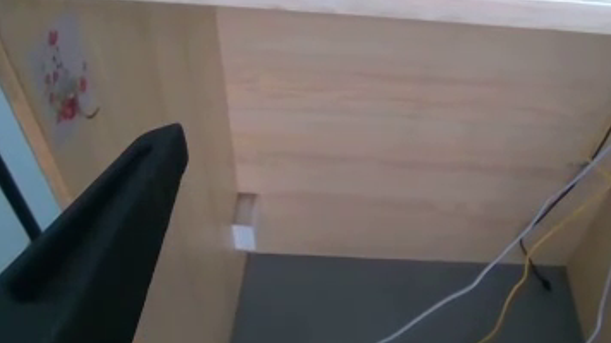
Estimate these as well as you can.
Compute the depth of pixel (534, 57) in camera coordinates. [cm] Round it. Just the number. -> 87
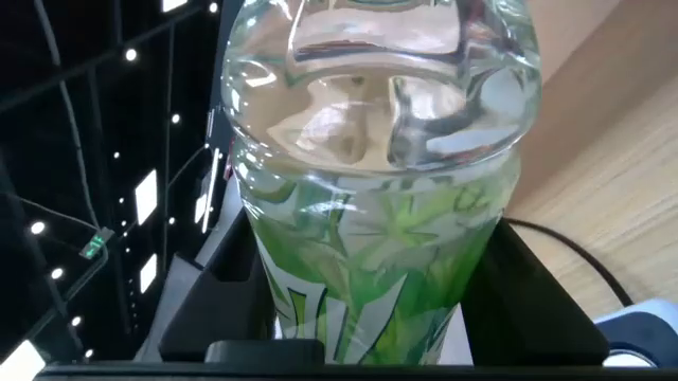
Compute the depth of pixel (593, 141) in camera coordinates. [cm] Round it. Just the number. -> 29
